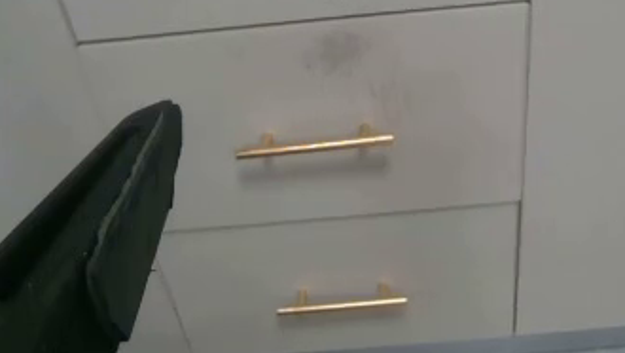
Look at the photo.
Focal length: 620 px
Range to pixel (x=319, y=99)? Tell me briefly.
59.5 centimeters, roughly.
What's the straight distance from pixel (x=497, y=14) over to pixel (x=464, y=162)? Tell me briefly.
~16.2 centimeters
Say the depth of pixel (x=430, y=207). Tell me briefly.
Estimated at 66.9 centimeters.
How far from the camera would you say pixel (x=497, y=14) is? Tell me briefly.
The depth is 53.3 centimeters.
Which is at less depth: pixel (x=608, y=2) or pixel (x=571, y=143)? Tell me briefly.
Looks like pixel (x=608, y=2).
